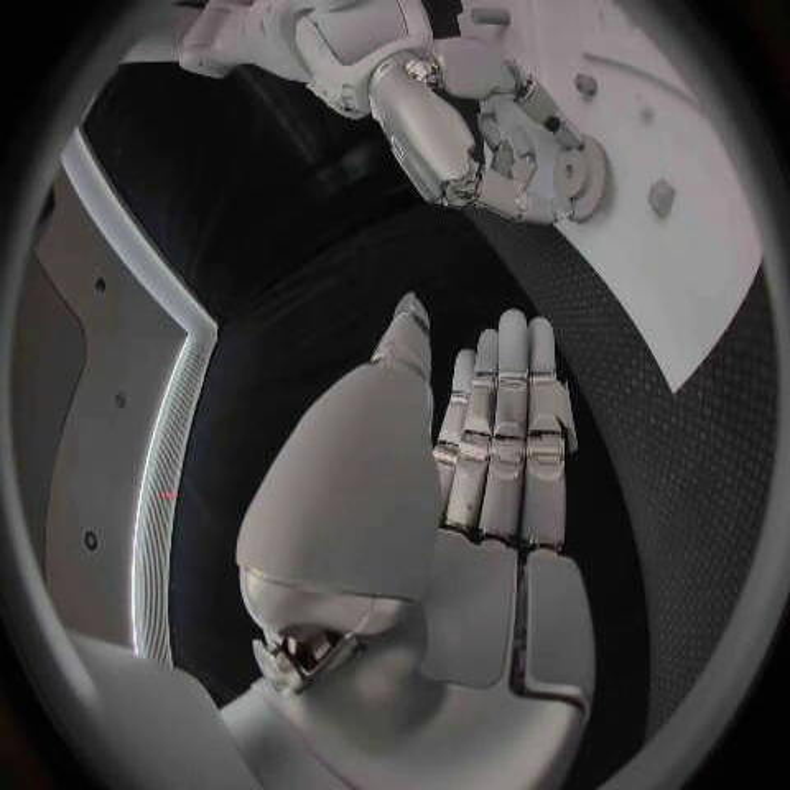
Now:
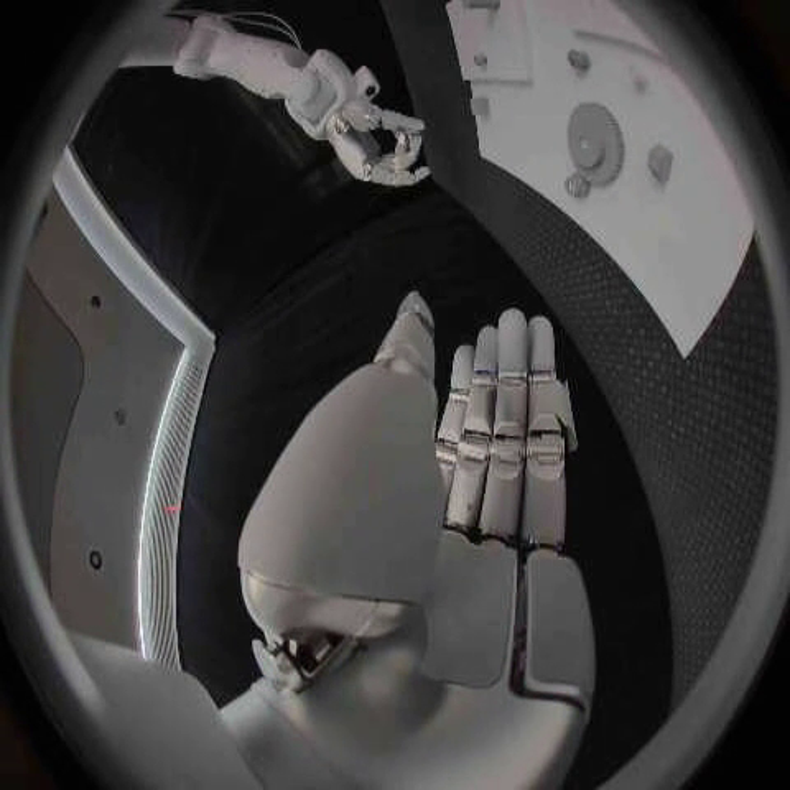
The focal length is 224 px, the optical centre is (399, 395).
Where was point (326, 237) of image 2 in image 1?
[331, 234]
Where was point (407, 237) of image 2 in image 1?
[411, 240]
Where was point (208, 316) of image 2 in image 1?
[211, 306]
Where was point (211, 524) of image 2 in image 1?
[207, 512]
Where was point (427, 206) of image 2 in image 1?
[432, 209]
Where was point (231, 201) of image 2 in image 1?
[238, 193]
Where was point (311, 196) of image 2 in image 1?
[318, 193]
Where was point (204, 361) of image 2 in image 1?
[206, 349]
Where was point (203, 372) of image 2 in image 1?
[204, 361]
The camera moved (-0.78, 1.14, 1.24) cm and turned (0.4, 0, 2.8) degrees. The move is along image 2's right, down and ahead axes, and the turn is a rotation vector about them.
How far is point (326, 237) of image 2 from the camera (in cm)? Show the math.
In image 1: (331, 234)
Lens distortion: too large to triangulate
Depth by eye ≈ 122.3 cm
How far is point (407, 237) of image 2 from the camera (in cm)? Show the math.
In image 1: (411, 240)
Lens distortion: too large to triangulate
Depth by eye ≈ 100.4 cm
